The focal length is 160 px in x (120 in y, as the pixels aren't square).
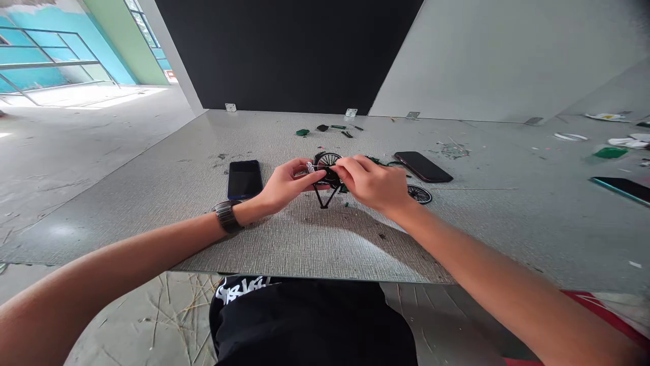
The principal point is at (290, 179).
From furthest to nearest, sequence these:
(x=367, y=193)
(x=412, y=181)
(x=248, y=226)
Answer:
(x=412, y=181), (x=248, y=226), (x=367, y=193)

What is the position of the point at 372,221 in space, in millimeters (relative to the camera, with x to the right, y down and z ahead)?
(152, 102, 291)

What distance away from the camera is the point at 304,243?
0.255 m

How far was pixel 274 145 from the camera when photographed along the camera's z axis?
1.639 feet

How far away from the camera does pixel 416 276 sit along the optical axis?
22.3cm

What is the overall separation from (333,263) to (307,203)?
136mm

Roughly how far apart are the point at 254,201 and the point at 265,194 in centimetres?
2.1

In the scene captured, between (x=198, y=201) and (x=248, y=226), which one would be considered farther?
(x=198, y=201)

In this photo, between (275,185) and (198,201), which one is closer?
(275,185)

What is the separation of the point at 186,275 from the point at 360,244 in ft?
3.335

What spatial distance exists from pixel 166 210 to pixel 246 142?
13.10 inches

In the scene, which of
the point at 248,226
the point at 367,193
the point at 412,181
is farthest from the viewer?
the point at 412,181

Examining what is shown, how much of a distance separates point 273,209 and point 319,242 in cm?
10.7

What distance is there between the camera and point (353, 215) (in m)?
0.299

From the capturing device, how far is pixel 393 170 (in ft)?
0.740

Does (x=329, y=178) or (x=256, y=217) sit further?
(x=329, y=178)

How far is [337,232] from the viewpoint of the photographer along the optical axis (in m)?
0.271

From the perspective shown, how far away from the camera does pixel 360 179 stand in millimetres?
223

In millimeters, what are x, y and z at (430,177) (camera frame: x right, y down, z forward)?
(357, -11, 398)

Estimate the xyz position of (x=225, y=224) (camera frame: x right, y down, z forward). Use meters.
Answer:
(-0.090, 0.081, 0.220)

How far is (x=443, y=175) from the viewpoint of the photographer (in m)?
0.403

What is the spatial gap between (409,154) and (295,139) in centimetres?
35.1

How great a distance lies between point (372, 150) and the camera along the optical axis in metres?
0.496
